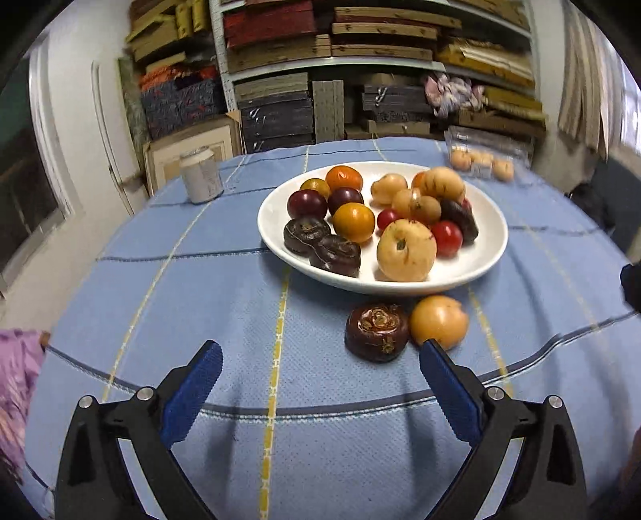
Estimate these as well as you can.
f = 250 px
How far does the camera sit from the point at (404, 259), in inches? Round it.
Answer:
6 in.
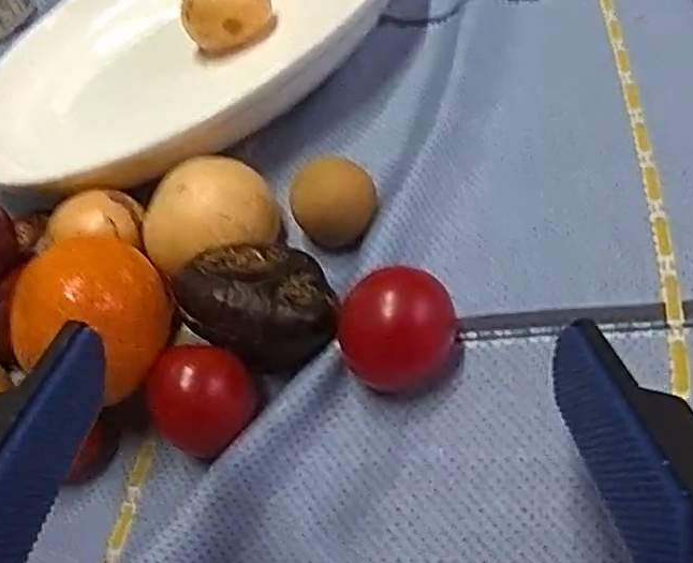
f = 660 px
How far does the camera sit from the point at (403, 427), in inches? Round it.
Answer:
7 in.
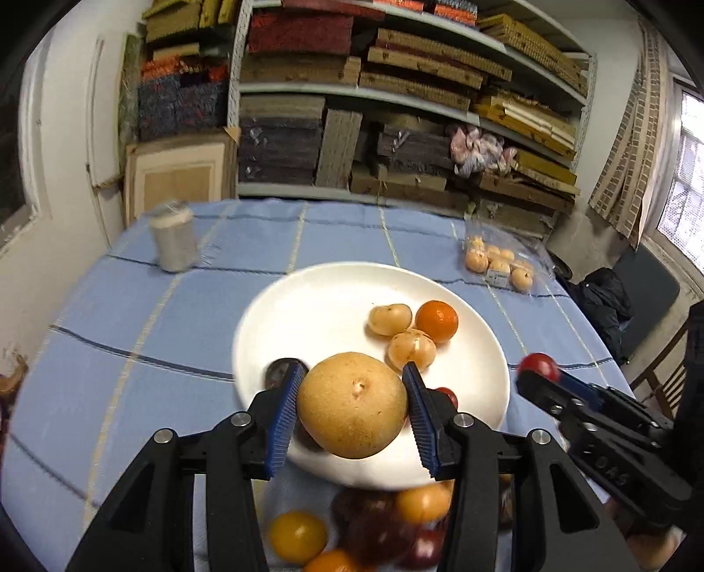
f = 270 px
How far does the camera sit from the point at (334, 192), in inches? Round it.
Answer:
49 in.
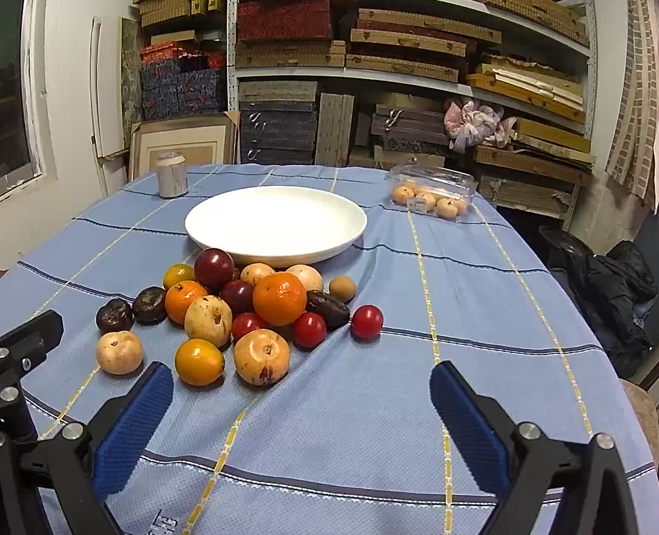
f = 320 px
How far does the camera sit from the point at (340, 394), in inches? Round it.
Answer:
9 in.
